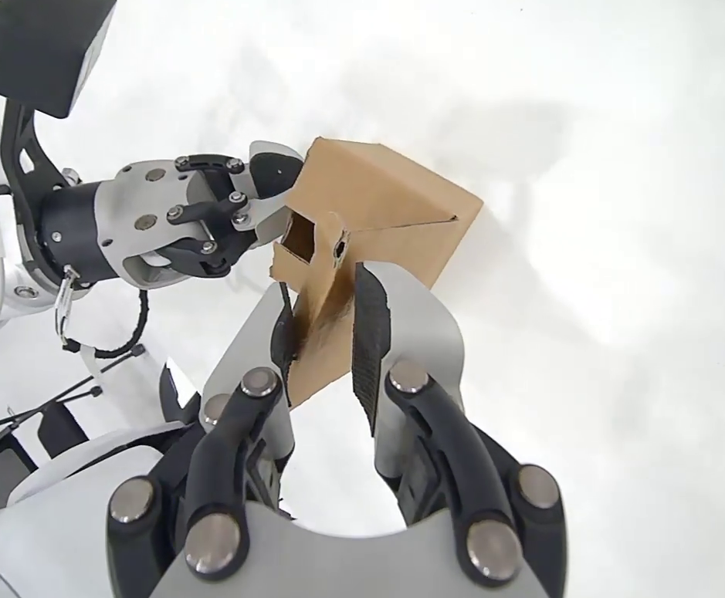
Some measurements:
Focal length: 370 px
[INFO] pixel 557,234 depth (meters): 0.215
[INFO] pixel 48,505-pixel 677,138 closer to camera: pixel 677,138
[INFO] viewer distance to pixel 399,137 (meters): 0.239
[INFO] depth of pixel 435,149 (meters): 0.231
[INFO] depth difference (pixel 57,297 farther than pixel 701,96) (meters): 0.039
